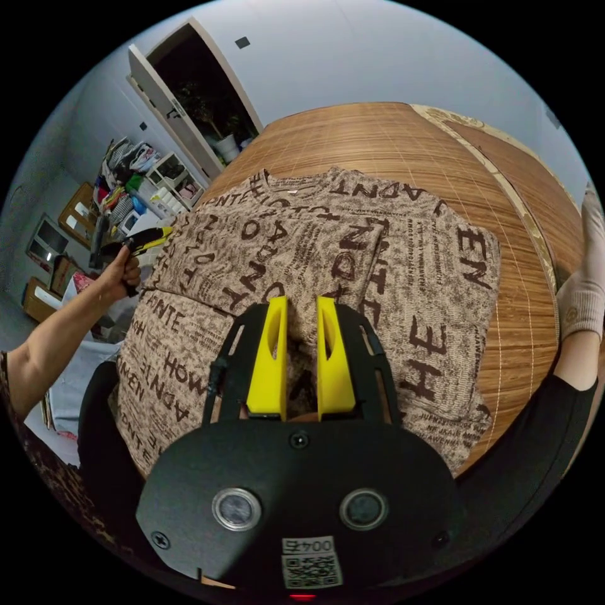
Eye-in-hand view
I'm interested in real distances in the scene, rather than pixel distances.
| Euclidean distance the spot at pixel (x=277, y=241) to the spot at pixel (x=174, y=256) | 23.6 cm |
| camera proximity the spot at pixel (x=394, y=188) vs the spot at pixel (x=437, y=217) | The spot at pixel (x=437, y=217) |
| closer: the spot at pixel (x=174, y=256) or the spot at pixel (x=277, y=241) | The spot at pixel (x=277, y=241) |
| the spot at pixel (x=305, y=264) observed depth | 20.3 cm |
| the spot at pixel (x=171, y=261) camera depth | 29.3 cm |
